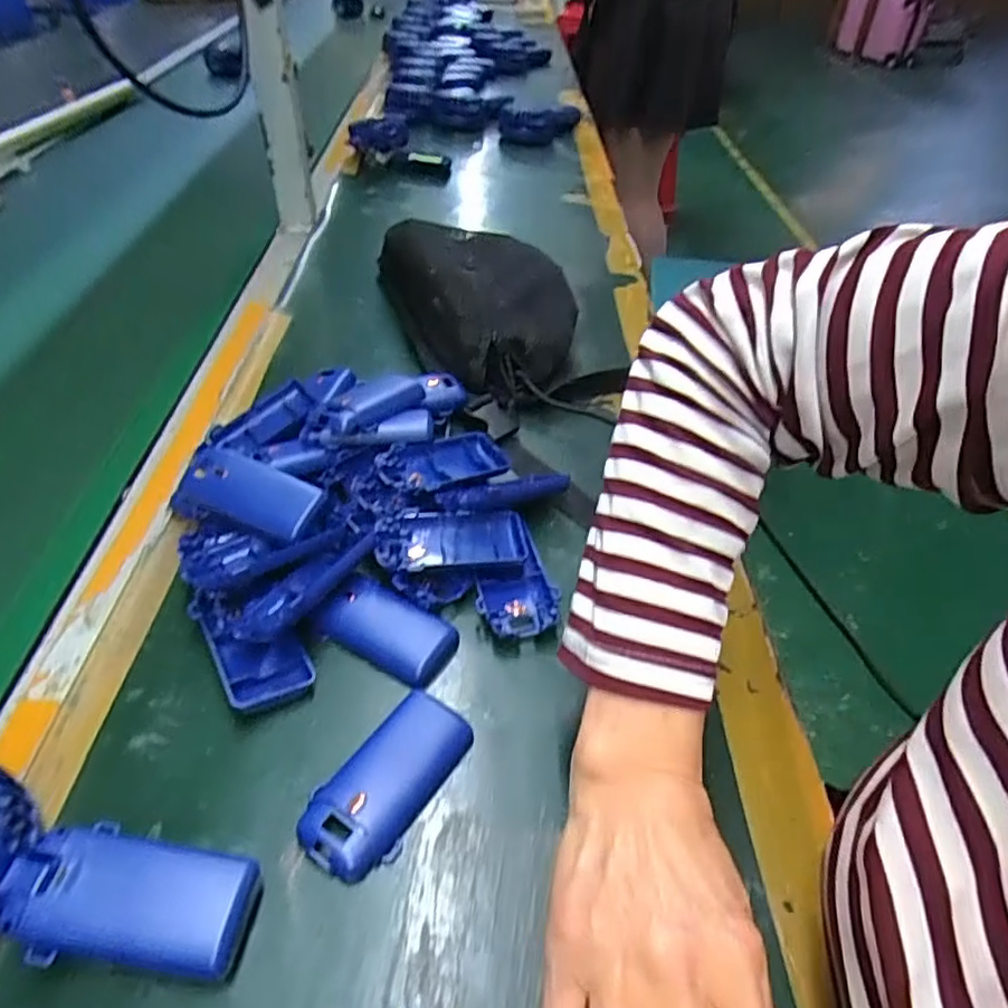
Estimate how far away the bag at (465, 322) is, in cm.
64.3
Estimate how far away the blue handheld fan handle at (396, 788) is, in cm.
33.5
